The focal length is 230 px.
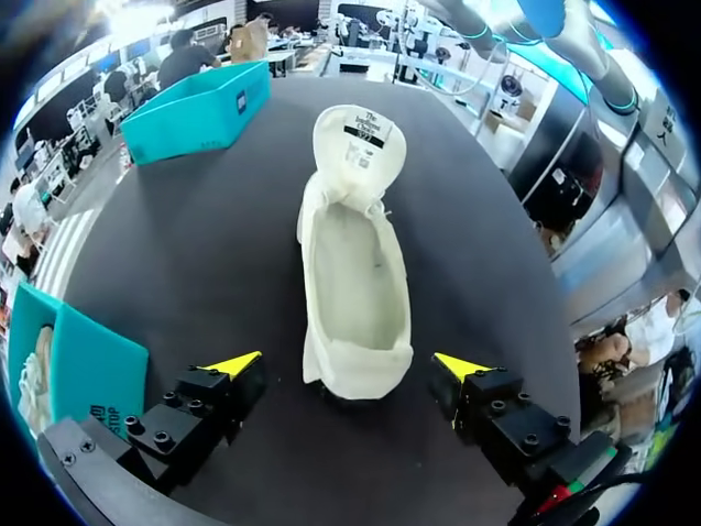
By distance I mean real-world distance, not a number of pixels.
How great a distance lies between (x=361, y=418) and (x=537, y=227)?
2.200 m

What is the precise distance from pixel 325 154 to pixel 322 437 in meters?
0.260

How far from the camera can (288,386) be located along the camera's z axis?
0.200 meters

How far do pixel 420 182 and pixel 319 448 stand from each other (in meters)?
0.422

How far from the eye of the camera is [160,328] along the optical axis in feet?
0.671

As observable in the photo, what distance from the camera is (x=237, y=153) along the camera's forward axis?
0.389 m

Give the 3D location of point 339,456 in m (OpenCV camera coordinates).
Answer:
(-0.010, 0.186, 0.167)

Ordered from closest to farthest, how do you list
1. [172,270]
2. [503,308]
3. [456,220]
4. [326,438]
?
[326,438], [172,270], [503,308], [456,220]

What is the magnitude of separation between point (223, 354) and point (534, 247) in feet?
1.736

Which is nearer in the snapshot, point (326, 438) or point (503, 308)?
point (326, 438)

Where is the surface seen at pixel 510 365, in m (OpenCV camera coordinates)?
(0.208, 0.132, 0.229)

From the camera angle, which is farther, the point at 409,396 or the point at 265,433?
the point at 409,396

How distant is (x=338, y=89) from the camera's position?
25.61 inches

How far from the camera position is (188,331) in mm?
211

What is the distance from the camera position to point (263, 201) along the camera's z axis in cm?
32.2

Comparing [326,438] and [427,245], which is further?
[427,245]

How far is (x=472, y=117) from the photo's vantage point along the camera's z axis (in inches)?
113.75

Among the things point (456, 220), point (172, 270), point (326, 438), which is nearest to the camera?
point (326, 438)

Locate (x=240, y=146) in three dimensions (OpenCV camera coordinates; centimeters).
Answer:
(-22.8, -24.3, 40.3)

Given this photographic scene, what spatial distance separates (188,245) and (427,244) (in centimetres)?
33.7

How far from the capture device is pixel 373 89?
69.1 centimetres

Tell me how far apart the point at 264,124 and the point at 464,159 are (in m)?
0.487

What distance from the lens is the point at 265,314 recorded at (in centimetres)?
23.7
